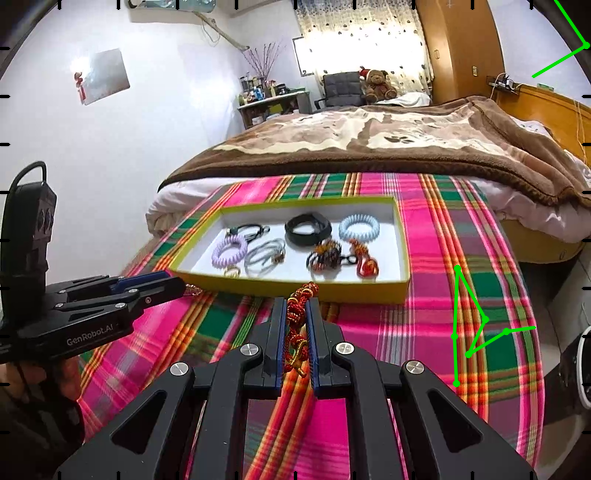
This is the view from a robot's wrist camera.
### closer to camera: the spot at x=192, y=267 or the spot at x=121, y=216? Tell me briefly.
Should be the spot at x=192, y=267.

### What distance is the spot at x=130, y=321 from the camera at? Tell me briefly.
10.2 cm.

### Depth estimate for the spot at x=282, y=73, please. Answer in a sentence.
The spot at x=282, y=73 sits about 213.0 cm away.

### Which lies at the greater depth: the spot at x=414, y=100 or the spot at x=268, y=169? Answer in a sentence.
My answer is the spot at x=414, y=100.

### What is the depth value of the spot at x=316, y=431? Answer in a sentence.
That's 12.4 cm.

